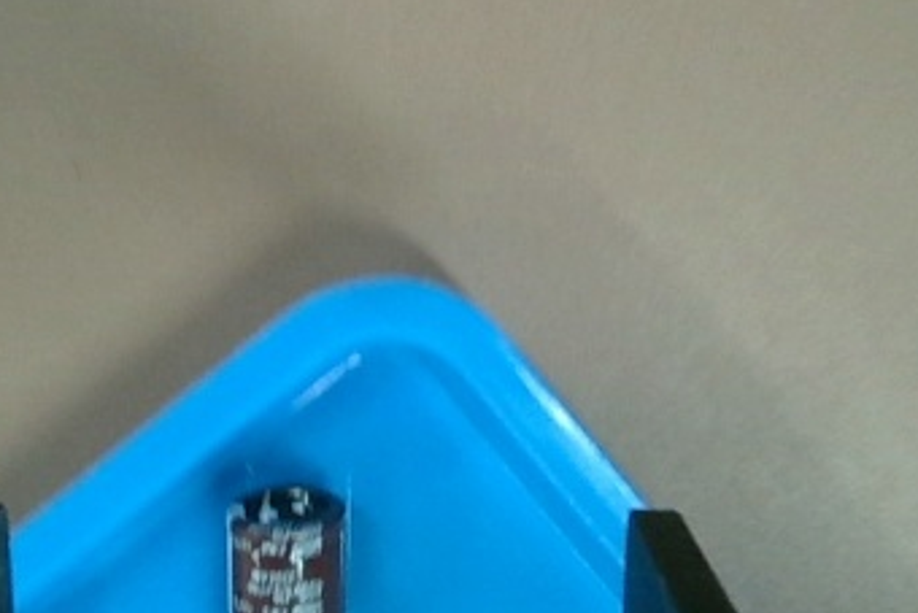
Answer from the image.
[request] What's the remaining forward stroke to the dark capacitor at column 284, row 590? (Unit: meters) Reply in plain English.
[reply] The gripper's remaining advance to be level with the dark capacitor at column 284, row 590 is 0.068 meters.
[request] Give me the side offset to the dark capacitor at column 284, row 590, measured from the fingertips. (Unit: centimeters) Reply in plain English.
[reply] The lateral offset of the dark capacitor at column 284, row 590 from the gripper fingertips is 1.2 centimeters to the left.
